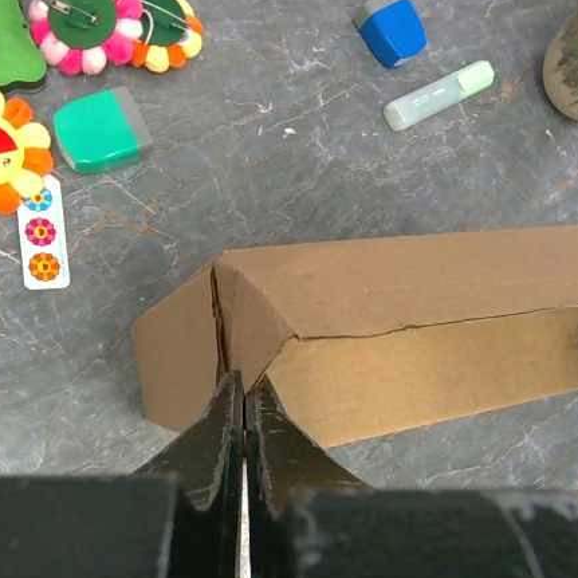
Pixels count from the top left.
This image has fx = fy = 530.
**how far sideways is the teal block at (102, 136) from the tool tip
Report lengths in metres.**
Around 0.09 metres to the left.

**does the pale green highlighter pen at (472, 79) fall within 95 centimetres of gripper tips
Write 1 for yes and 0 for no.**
1

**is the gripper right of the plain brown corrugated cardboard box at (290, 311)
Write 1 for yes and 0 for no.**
0

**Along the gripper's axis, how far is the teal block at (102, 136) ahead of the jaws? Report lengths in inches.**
Approximately 8 inches.

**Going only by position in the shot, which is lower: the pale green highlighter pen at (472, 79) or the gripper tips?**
The gripper tips are lower in the shot.

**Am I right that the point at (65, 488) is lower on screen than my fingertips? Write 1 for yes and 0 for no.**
1.

